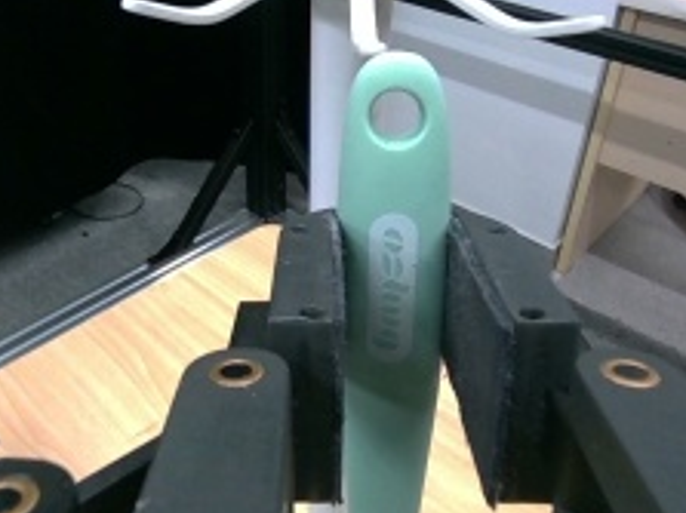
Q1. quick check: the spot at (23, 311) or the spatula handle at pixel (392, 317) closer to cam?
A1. The spatula handle at pixel (392, 317).

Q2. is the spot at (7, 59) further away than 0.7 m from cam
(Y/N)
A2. Y.

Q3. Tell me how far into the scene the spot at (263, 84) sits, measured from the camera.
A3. Around 1.565 m.

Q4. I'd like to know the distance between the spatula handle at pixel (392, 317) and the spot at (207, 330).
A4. Around 0.554 m.

